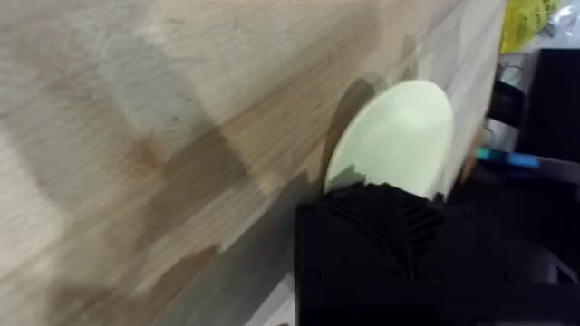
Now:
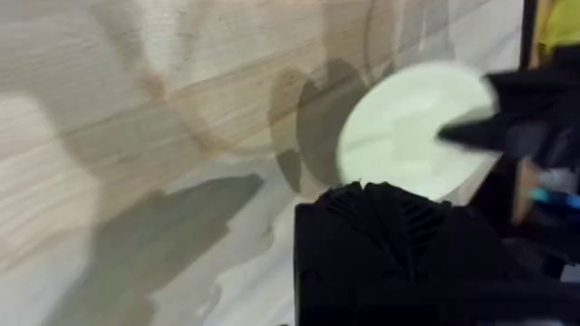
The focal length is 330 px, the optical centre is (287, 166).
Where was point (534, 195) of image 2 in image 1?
[478, 154]
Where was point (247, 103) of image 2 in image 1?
[272, 145]
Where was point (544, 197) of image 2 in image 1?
[486, 156]
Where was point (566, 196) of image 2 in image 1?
[506, 154]
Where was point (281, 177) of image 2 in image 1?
hidden
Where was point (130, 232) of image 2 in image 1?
out of view
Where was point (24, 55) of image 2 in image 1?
out of view
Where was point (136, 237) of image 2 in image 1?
out of view
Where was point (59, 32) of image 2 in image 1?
out of view
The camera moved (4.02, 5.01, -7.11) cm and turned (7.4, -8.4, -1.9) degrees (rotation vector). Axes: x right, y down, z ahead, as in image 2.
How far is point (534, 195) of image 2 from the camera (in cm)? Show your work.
Same point in image 1: (478, 154)
Lens distortion: small
Corrected for the turn = (478, 154) rotated by (-7.4, 8.4, 1.9) degrees = (550, 206)
Parallax in x = 550 − 534 = 16 px
Pixels from centre = 550 − 287 = 263 px
Depth = (focal length × move right − pixels from centre × move ahead) ÷ parallax = (330 × 4.02 − 263 × (-7.11)) ÷ 16 = (1326.6 − (-1869.93)) ÷ 16 = 3196.53 ÷ 16 = 199.8 cm
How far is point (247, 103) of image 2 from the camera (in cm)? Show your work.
Same point in image 1: (272, 145)
Lens distortion: small
Corrected for the turn = (272, 145) rotated by (-7.4, 8.4, 1.9) degrees = (321, 188)
Parallax in y = 188 − 103 = 85 px
Pixels from centre = 188 − 166 = 22 px
Depth = (focal length × move down − pixels from centre × move ahead) ÷ parallax = (330 × 5.01 − 22 × (-7.11)) ÷ 85 = (1653.3 − (-156.42)) ÷ 85 = 1809.72 ÷ 85 = 21.3 cm
